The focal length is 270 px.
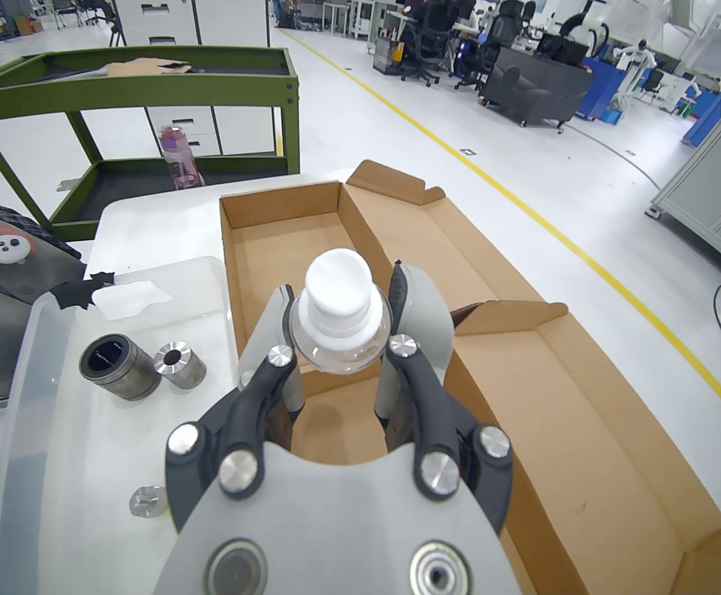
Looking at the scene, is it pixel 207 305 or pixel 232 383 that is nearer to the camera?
pixel 232 383

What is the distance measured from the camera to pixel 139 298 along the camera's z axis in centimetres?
31.7

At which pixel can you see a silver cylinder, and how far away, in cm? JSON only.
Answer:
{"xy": [181, 364], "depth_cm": 28.5}

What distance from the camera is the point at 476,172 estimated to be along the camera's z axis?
2.072m

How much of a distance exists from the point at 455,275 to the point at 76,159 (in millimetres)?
2593

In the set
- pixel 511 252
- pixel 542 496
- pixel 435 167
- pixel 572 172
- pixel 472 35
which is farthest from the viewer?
pixel 472 35

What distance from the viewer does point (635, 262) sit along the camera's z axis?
159.5 centimetres

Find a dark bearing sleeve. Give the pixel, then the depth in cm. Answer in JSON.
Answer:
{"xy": [116, 366], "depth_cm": 25.8}

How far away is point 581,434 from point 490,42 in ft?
15.248

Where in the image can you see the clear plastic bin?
(34, 338)

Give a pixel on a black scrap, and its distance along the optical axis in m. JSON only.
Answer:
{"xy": [84, 287], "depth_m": 0.280}

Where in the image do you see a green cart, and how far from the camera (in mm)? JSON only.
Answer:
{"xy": [141, 91], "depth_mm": 473}

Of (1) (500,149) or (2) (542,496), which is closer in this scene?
(2) (542,496)

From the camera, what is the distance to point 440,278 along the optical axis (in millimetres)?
405

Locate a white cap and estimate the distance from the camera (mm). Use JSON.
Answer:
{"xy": [339, 294], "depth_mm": 83}

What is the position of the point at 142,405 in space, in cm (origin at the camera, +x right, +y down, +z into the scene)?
(-24.5, 13.8, 30.1)

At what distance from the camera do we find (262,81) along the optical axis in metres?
0.509

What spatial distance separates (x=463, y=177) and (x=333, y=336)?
2232mm

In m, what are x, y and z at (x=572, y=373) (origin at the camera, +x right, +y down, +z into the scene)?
(0.318, 0.126, 0.370)

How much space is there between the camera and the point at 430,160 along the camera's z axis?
211.0 centimetres

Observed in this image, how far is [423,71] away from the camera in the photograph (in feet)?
12.287

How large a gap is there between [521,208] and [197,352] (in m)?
2.096

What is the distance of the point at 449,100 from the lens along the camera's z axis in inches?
130.75
